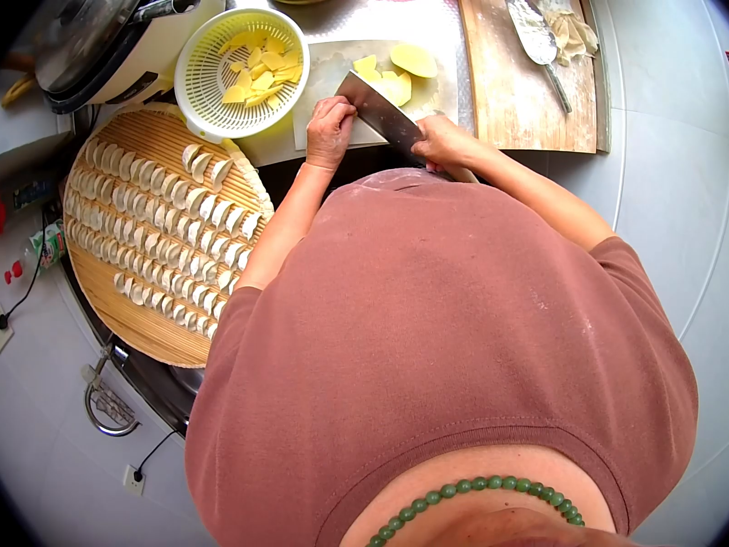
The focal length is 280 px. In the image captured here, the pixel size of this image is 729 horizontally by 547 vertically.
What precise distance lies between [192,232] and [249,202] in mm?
124

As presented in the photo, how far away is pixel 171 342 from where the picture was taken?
564 mm

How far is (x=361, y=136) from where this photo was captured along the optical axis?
44.7 centimetres

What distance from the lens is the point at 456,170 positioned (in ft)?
1.287

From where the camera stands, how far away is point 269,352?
0.192 meters

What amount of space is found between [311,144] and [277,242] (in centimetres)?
16.1

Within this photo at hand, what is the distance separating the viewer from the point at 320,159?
399mm

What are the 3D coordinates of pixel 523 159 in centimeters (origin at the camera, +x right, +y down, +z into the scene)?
(49.4, -35.9, 72.5)

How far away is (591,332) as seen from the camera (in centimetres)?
13.0

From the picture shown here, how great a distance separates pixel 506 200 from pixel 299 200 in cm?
28.7

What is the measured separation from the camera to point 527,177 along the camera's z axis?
0.287 m

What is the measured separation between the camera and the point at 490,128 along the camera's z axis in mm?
435

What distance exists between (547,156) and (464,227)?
2.486ft

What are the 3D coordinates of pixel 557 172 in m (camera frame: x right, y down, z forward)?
(0.580, -0.307, 0.660)

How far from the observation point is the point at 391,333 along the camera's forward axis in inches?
6.54

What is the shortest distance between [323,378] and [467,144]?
0.316 metres

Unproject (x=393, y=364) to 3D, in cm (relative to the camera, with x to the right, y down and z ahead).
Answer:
(1.6, 5.1, 15.2)

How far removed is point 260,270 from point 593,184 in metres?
0.784
